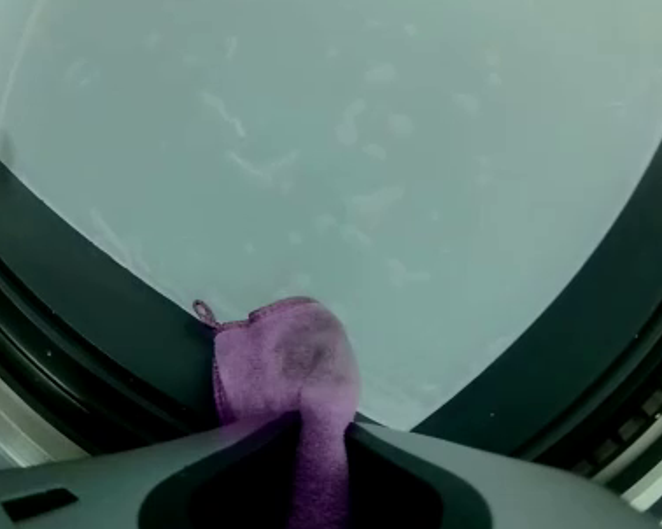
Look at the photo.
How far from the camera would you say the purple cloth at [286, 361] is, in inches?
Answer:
4.3 inches.
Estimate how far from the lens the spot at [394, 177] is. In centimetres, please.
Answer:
11.5 centimetres.
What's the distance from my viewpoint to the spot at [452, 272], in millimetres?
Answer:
127 millimetres.
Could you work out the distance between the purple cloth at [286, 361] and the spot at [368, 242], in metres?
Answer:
0.066 metres.
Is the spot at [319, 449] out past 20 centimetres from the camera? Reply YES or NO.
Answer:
NO.
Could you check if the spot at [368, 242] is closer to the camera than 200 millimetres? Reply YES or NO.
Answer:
YES.
